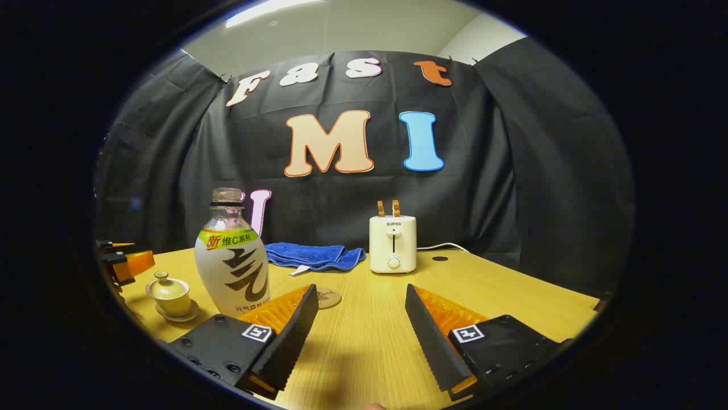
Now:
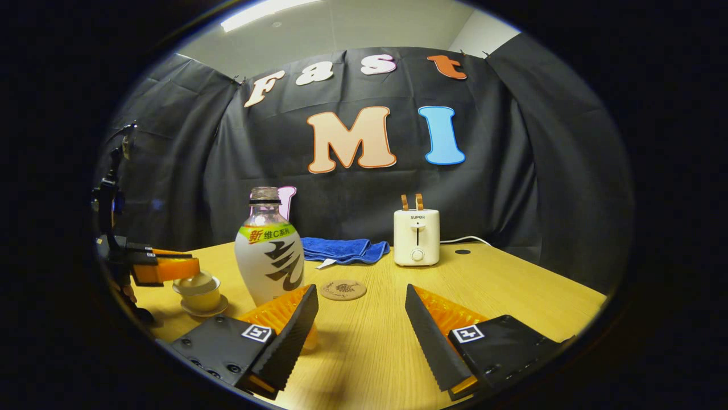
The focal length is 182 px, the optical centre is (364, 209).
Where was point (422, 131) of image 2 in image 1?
[402, 136]
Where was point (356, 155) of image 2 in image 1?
[334, 159]
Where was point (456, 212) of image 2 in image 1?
[433, 219]
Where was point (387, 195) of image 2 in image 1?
[363, 201]
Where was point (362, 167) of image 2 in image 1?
[339, 171]
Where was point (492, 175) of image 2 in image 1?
[470, 181]
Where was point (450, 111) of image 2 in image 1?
[431, 117]
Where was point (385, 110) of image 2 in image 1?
[366, 114]
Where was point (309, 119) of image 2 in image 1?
[289, 121]
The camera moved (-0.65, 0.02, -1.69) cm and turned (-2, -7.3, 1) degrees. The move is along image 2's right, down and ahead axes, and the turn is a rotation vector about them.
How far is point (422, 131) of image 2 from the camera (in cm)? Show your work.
In image 1: (402, 136)
Lens distortion: too large to triangulate
Depth by eye ≈ 78.2 cm
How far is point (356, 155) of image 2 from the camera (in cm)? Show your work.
In image 1: (334, 159)
Lens distortion: too large to triangulate
Depth by eye ≈ 81.6 cm
